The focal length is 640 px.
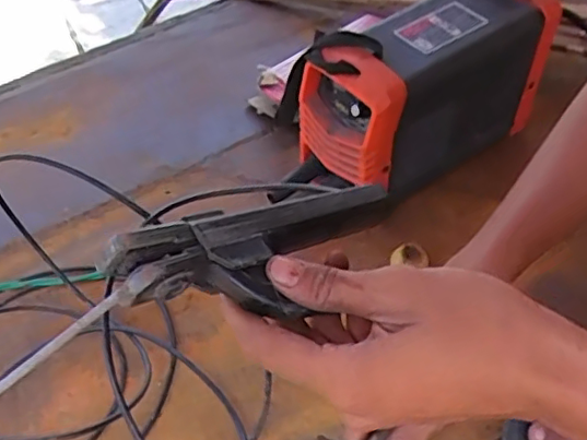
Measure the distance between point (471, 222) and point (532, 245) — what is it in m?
0.248

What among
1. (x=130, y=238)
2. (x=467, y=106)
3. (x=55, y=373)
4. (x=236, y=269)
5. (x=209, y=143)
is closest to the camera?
(x=130, y=238)

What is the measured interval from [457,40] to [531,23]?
8.2 cm

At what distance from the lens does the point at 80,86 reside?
2.726 feet

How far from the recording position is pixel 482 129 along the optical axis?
69.2 centimetres

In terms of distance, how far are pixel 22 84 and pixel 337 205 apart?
0.662 meters

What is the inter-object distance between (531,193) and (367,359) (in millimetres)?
237

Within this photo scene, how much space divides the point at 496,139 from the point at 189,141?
35.5 cm

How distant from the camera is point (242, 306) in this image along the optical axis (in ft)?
0.942

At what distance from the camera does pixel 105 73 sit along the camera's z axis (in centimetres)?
84.8

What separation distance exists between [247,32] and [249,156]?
24.6 centimetres

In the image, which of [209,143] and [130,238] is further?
[209,143]

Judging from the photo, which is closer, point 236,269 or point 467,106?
point 236,269

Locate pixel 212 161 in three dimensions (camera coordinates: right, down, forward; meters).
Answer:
(-0.096, -0.069, 0.748)

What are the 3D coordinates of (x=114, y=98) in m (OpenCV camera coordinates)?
(-0.236, -0.159, 0.829)

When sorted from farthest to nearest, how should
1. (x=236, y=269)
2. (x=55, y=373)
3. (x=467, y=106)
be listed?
(x=467, y=106) > (x=55, y=373) > (x=236, y=269)

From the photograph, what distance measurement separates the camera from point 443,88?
0.607 meters

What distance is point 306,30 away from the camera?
3.040ft

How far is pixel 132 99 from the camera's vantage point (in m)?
0.819

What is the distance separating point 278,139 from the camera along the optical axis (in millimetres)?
772

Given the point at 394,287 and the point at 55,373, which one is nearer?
the point at 394,287

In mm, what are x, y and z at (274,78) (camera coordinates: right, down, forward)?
(-24, -172, 784)

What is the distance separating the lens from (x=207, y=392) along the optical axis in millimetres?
524
